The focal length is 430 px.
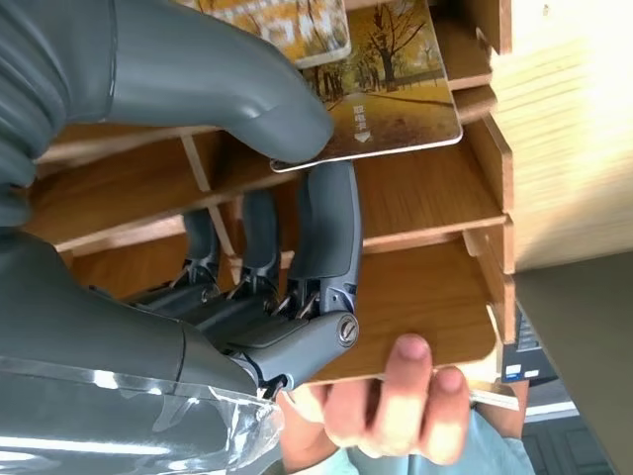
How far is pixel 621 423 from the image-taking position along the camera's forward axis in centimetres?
22.2

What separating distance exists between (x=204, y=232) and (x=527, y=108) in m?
0.185

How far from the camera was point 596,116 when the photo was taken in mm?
236

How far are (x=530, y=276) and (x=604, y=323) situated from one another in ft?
0.213

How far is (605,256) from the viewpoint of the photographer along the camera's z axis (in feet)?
1.060

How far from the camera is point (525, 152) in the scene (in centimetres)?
25.4

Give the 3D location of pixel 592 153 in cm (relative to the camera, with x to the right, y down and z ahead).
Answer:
(16.6, -5.0, 25.4)

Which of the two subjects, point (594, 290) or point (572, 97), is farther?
point (594, 290)

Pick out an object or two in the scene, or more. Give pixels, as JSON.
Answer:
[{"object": "key card", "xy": [385, 94]}]

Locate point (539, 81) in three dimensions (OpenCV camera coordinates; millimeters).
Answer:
(117, -81, 222)

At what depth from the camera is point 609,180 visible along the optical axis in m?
0.269

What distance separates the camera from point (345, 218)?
15.2cm

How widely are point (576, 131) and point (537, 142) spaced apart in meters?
0.021

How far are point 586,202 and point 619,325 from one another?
0.271ft

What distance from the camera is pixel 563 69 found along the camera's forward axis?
0.713ft

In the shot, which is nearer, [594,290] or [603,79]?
[603,79]

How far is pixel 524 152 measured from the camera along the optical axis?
254mm
